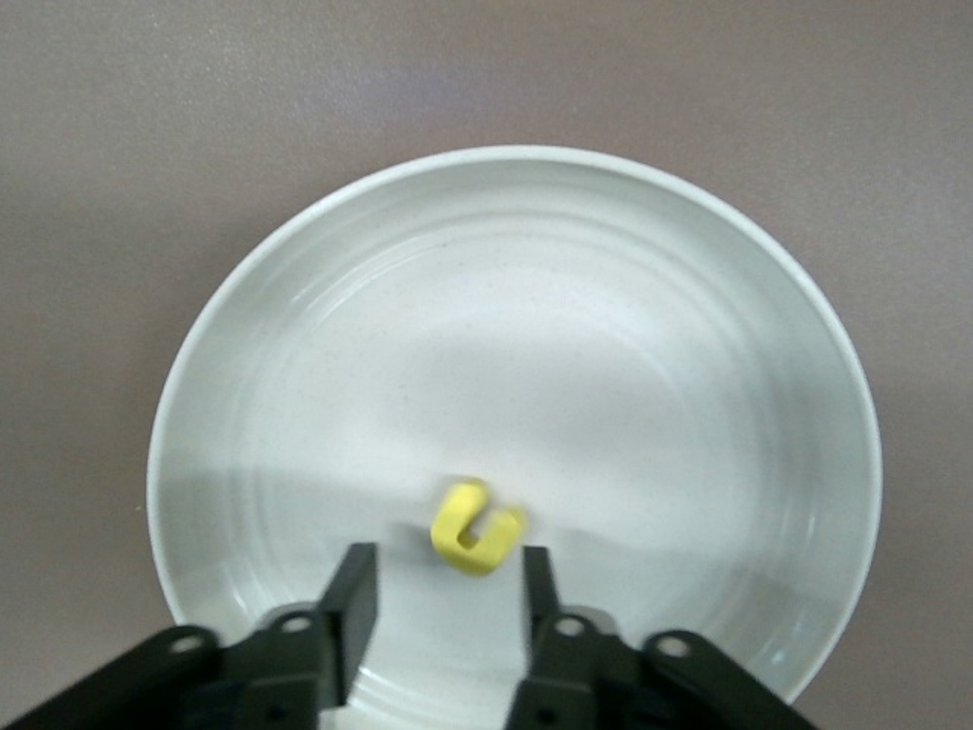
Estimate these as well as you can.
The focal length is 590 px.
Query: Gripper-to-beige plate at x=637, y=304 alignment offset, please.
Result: right 52 mm, then up 77 mm
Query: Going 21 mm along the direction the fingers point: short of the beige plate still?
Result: no
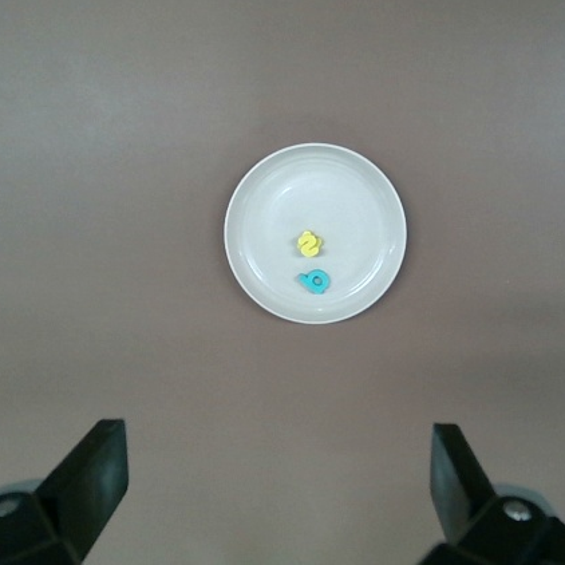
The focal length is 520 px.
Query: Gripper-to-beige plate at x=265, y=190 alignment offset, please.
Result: left 43 mm, then up 72 mm
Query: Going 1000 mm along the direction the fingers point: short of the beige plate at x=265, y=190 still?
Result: no
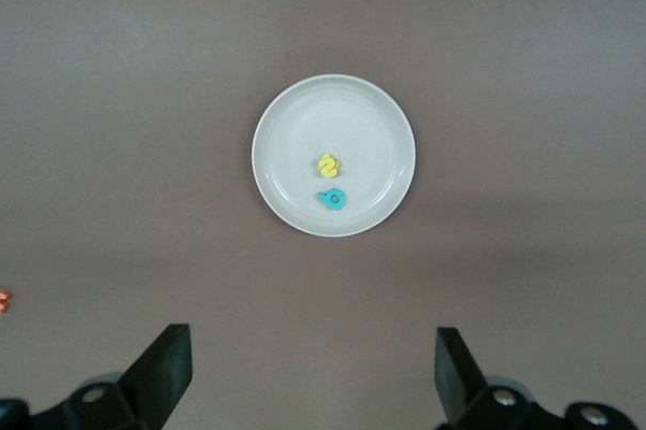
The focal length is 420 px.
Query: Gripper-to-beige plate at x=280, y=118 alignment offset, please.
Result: left 64 mm, then up 99 mm
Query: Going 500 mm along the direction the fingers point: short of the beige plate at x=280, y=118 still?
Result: no
